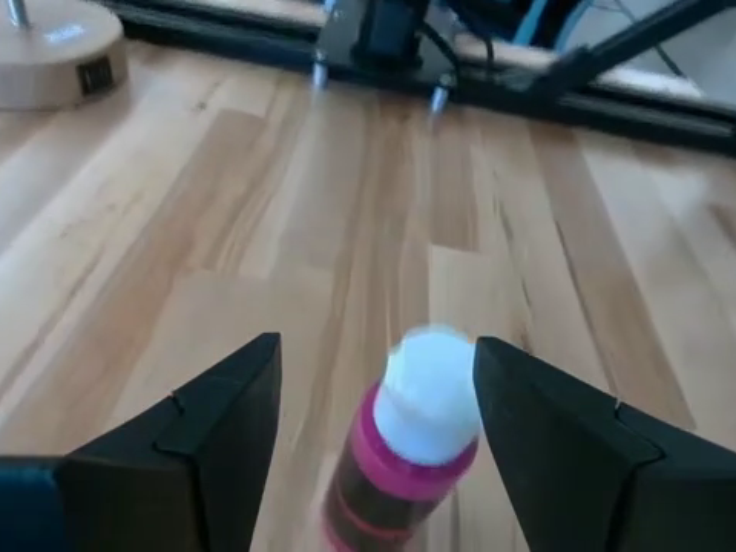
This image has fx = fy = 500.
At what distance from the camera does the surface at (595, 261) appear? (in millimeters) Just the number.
326
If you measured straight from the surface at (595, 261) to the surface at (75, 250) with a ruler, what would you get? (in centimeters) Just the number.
30.8
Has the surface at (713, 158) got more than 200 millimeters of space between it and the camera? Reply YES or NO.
YES
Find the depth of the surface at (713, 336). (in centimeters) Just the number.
29.6
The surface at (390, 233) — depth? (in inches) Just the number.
12.1
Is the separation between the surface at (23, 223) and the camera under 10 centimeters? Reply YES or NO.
NO
